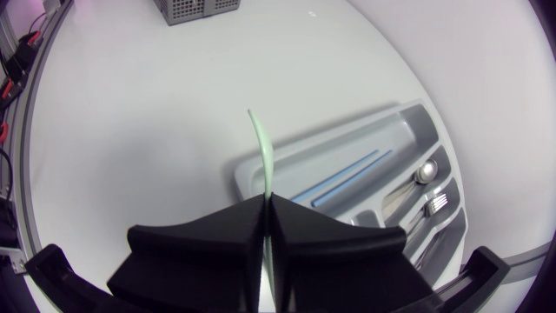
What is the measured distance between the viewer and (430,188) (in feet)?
0.802

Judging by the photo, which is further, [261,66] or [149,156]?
[261,66]

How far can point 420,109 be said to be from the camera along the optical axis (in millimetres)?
283

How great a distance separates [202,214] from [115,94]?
19.2cm

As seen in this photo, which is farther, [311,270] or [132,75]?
[132,75]

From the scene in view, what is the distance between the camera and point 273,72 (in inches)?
10.67

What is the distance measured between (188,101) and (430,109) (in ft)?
1.841

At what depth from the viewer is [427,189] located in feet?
0.818

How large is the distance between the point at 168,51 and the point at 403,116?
40.8 centimetres

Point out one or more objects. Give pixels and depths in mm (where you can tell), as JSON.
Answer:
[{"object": "drawer organizer", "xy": [347, 130], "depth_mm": 206}, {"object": "green utensil", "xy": [265, 151]}]

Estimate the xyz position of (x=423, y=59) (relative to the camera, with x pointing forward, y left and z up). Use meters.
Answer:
(0.406, -0.449, 0.255)

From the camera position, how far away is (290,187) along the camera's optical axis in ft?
0.697

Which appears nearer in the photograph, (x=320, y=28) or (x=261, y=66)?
(x=261, y=66)

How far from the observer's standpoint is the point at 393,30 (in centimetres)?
44.9

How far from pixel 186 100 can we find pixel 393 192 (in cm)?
31.1

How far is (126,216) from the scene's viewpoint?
0.153 meters

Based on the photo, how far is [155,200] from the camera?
16.9 centimetres

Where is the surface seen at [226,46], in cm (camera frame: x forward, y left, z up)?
(26.9, 6.7, 15.2)
